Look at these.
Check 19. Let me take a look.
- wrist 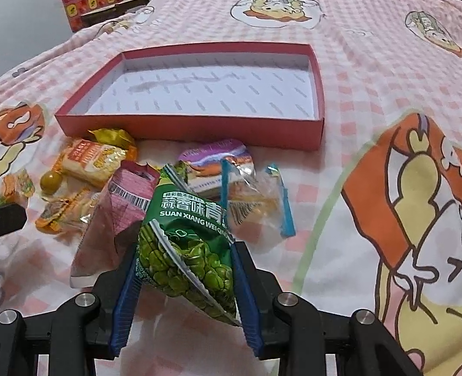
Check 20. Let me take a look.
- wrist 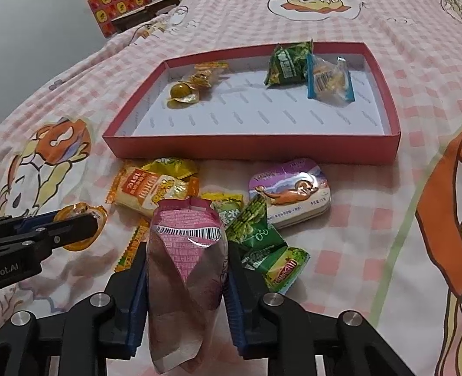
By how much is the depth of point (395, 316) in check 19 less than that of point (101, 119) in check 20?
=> 0.205 m
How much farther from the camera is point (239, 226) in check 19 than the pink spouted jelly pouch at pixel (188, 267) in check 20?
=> 0.104 m
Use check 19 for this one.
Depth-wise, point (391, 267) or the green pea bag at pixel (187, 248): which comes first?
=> the green pea bag at pixel (187, 248)
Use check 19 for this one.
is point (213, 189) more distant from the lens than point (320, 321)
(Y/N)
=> Y
